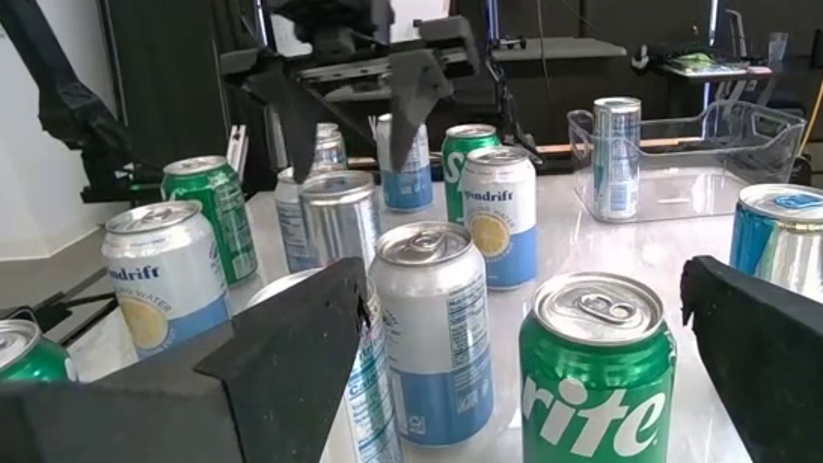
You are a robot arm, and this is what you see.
Prompt: Hey, how would you shift the blue-and-white can seen at (498, 181) so it ends up where the green can seen at (596, 335) is? Use the camera's left/right, up/down and forward/back.
Options: left 1.2 inches, up 2.5 inches and back 8.7 inches | right 1.2 inches, down 2.5 inches and back 8.7 inches | left 1.2 inches, down 2.5 inches and back 8.7 inches | right 1.2 inches, up 2.5 inches and back 8.7 inches
Response: right 1.2 inches, down 2.5 inches and back 8.7 inches

Prompt: To drag the green can seen at (596, 335) across to the silver can seen at (790, 216), does it go up or down in the image?
Options: down | up
Response: up

Prompt: which way do i move the gripper sideways to get away from the silver can seen at (790, 216)?
Options: right | left
Response: left

Prompt: Moving the blue-and-white can seen at (498, 181) so it sits at the silver can seen at (790, 216): farther from the camera, or closer to the camera?
Options: closer | farther
Response: closer

